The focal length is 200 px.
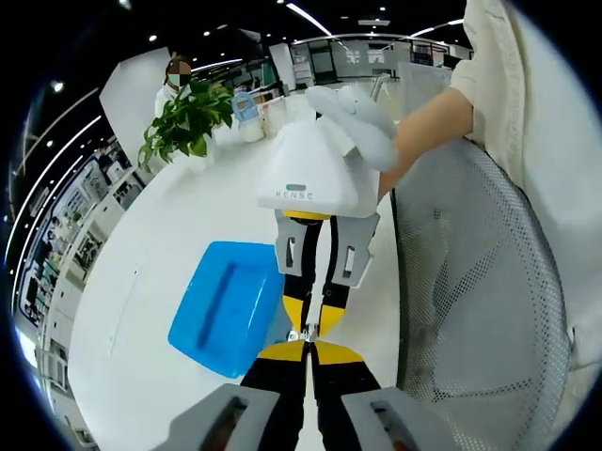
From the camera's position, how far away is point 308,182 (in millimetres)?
88

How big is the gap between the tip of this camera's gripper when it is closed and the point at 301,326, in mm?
74

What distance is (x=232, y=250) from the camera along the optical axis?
0.912 feet

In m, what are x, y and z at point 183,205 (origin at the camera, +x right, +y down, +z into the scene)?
(-0.374, -0.111, 0.486)

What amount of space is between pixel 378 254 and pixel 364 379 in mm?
222

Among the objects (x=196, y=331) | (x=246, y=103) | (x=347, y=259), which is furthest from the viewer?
(x=246, y=103)

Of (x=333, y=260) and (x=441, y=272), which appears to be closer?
(x=333, y=260)

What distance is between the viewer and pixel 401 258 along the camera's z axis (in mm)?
268

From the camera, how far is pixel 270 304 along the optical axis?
0.237m

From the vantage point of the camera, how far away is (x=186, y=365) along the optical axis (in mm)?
210

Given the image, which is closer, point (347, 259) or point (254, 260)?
point (347, 259)

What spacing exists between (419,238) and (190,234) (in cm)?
45.1

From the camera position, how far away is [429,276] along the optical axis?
22.0 centimetres

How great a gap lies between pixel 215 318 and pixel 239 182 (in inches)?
13.84

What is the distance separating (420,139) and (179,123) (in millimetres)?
610

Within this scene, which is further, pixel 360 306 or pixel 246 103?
pixel 246 103

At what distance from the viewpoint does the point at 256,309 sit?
0.670 feet

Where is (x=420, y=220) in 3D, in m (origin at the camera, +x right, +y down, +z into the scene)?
(0.157, -0.033, 0.252)

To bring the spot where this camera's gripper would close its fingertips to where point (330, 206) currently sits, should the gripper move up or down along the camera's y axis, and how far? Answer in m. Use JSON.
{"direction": "up", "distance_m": 0.075}

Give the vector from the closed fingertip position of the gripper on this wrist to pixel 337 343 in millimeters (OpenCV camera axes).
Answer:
(26, 58, 92)

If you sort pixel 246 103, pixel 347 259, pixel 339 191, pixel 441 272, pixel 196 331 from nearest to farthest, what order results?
pixel 339 191 < pixel 347 259 < pixel 441 272 < pixel 196 331 < pixel 246 103

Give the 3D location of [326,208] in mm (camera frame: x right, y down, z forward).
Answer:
(7, -16, 91)

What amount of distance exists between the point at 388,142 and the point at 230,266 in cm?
28.9

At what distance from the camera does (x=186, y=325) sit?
0.216 metres

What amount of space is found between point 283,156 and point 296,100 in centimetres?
136.4

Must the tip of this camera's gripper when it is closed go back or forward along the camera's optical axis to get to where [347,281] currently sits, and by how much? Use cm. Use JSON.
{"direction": "forward", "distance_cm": 4.4}

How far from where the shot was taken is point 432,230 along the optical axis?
23.1 centimetres
